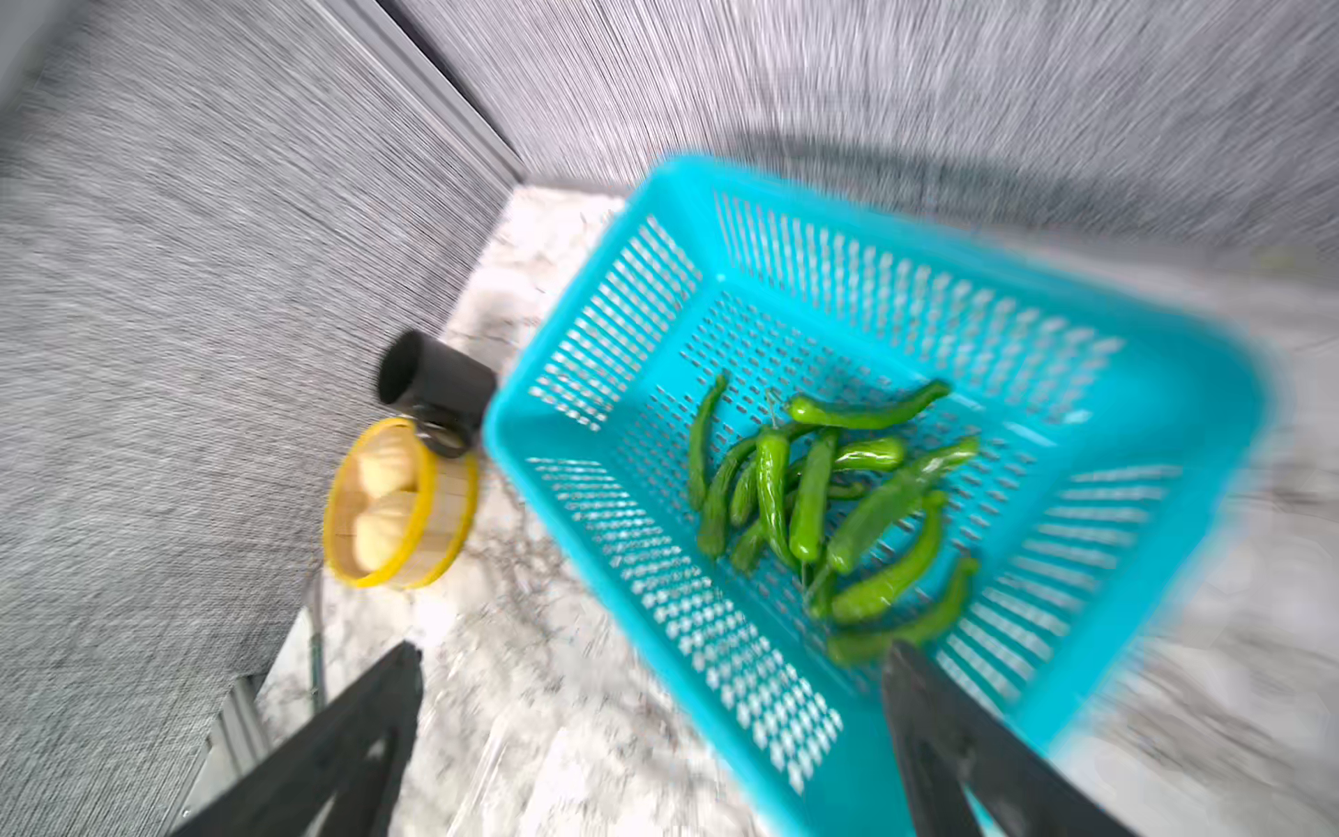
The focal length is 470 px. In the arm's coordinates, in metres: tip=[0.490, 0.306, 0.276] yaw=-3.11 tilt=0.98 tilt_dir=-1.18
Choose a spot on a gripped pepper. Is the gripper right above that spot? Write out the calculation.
Gripped pepper: at (722, 379)
Where the gripper would land: (829, 650)
Error right in the image ≈ -0.059 m
Error up in the image ≈ 0.187 m
Image right, in the arm's axes = (cos(yaw), sin(yaw)) = (cos(-3.11), sin(-3.11)) = (-1.000, -0.032)
Image up, in the arm's axes = (-sin(yaw), cos(yaw)) = (0.032, -1.000)
Move = error right · image right + error up · image up = -0.059 · (-1.000, -0.032) + 0.187 · (0.032, -1.000) = (0.065, -0.185) m
Goal = tip + move = (0.490, 0.306) + (0.065, -0.185) = (0.555, 0.121) m
Distance to move = √(0.065² + (-0.185)²) = 0.196 m
Lined up (within 0.02 m)? 0.196 ≥ 0.02, so no
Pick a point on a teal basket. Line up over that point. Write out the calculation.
Teal basket: at (741, 274)
Where the gripper would land: (829, 650)
Error right in the image ≈ -0.033 m
Error up in the image ≈ 0.271 m
Image right, in the arm's axes = (cos(yaw), sin(yaw)) = (cos(-3.11), sin(-3.11)) = (-1.000, -0.032)
Image up, in the arm's axes = (-sin(yaw), cos(yaw)) = (0.032, -1.000)
Move = error right · image right + error up · image up = -0.033 · (-1.000, -0.032) + 0.271 · (0.032, -1.000) = (0.042, -0.270) m
Goal = tip + move = (0.490, 0.306) + (0.042, -0.270) = (0.532, 0.036) m
Distance to move = √(0.042² + (-0.270)²) = 0.273 m
Lined up before moving (within 0.02 m)? 0.273 ≥ 0.02, so no
